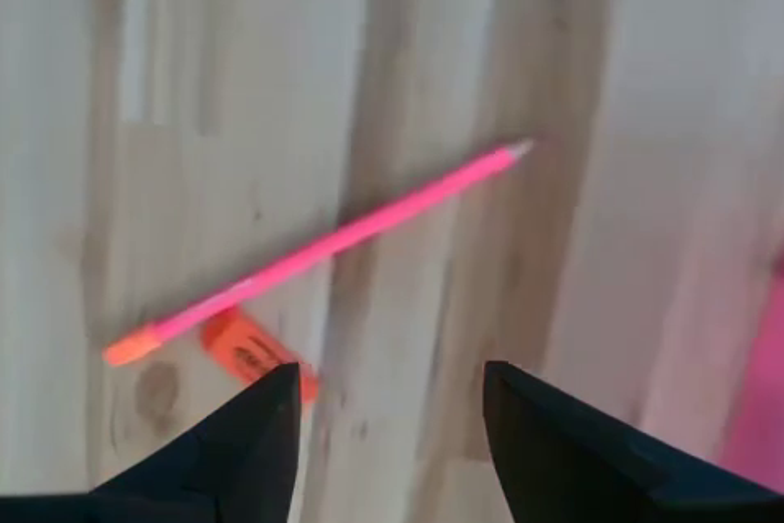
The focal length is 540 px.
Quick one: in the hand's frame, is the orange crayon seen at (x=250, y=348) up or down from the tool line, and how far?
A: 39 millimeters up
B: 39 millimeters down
B: 39 millimeters down
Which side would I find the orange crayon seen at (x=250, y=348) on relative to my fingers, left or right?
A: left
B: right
A: left
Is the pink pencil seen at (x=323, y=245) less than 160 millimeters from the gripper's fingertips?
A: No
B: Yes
B: Yes
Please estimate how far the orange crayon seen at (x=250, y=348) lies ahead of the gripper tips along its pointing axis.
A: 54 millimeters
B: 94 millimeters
B: 94 millimeters
